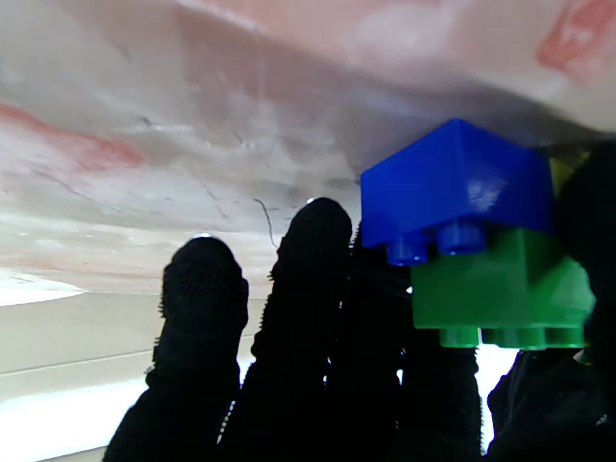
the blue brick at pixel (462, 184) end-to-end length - 4.0 centimeters
